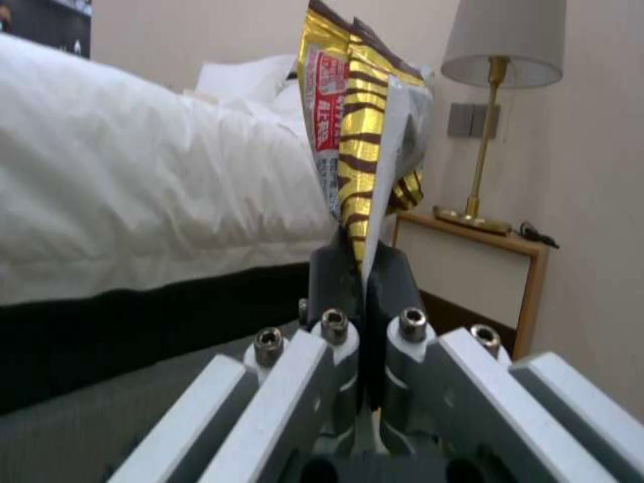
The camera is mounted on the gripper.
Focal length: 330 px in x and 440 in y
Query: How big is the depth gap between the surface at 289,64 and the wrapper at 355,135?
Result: 59.9 inches
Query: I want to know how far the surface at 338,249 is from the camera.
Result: 4.8 inches
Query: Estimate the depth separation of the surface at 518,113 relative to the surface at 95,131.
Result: 28.0 inches
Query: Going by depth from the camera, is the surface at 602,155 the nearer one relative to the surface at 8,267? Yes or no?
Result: no
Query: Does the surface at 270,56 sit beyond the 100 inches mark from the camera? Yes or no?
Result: no
